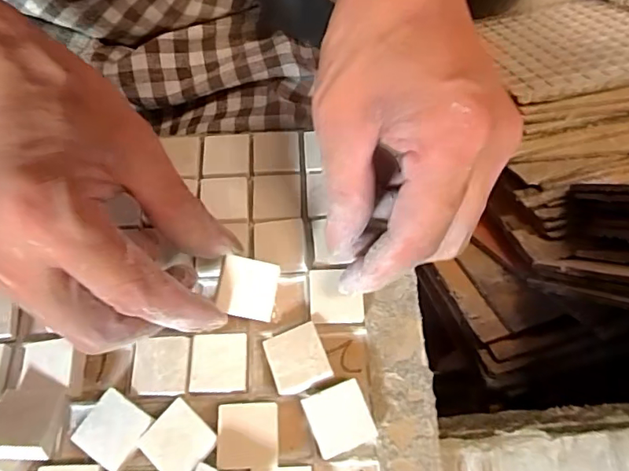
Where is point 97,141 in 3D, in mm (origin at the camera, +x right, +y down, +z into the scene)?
(-79, -34, 181)

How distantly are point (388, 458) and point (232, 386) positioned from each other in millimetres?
74

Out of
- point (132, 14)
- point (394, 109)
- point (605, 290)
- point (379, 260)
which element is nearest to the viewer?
point (394, 109)

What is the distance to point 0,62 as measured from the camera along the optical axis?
7.07 inches

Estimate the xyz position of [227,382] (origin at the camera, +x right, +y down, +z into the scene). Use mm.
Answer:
(-39, 65, 228)

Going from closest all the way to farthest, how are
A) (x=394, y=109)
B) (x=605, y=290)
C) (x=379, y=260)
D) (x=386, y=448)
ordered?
(x=394, y=109)
(x=379, y=260)
(x=386, y=448)
(x=605, y=290)

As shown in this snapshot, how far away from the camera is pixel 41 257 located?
17.1 cm

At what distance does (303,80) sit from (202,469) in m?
0.211

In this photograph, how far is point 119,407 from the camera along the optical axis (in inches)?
8.70

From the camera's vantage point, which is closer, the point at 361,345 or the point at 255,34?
the point at 361,345

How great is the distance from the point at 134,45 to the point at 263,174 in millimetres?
125

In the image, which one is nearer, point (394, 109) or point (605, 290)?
point (394, 109)

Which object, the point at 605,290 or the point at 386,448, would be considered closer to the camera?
the point at 386,448

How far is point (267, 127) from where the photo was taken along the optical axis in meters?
0.295

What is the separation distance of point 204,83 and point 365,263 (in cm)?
15.9

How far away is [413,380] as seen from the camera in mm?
233

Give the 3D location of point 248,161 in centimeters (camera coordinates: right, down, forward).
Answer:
(-3.6, -4.1, 27.5)

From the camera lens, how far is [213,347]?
23.4cm

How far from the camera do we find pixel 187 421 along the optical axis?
218 millimetres

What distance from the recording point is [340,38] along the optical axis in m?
0.184

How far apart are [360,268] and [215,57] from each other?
0.178m

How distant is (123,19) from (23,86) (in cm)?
13.4

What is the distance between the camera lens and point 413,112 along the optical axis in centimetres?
16.9
